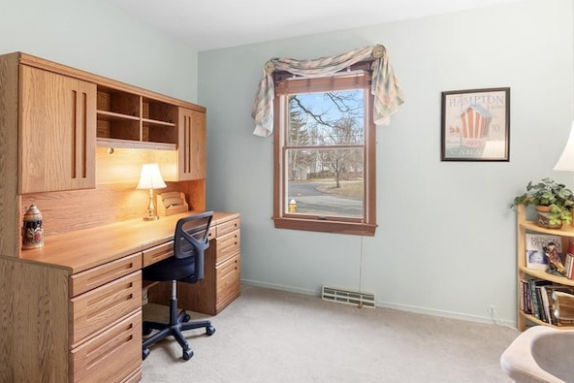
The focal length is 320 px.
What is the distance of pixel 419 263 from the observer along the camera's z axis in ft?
9.39

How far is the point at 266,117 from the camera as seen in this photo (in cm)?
314

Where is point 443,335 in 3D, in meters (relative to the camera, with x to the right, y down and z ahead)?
(1.21, 1.12, 2.46)

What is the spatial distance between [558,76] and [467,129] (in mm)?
709

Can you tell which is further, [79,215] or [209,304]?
[209,304]

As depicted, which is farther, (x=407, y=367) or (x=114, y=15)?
(x=114, y=15)

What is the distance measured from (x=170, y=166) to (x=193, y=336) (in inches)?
59.0

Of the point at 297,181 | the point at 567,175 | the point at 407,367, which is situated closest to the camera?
the point at 407,367

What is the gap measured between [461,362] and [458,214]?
3.83 ft

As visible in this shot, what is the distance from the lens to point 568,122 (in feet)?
8.08

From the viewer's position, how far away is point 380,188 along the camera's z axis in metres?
2.95

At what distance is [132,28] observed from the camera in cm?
277

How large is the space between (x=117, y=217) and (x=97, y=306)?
1.19 metres

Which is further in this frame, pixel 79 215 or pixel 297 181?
pixel 297 181

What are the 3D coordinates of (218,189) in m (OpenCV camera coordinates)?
(-0.77, -0.02, 3.54)

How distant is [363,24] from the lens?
2.95m

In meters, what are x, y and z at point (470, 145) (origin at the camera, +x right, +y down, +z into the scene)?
(1.53, -0.38, 2.68)

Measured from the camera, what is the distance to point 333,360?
2.12m

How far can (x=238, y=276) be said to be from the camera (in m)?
3.12

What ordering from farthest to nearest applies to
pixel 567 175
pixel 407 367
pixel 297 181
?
1. pixel 297 181
2. pixel 567 175
3. pixel 407 367

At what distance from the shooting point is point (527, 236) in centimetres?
252

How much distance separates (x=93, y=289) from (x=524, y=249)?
3.02m

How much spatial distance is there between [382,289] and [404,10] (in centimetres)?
245
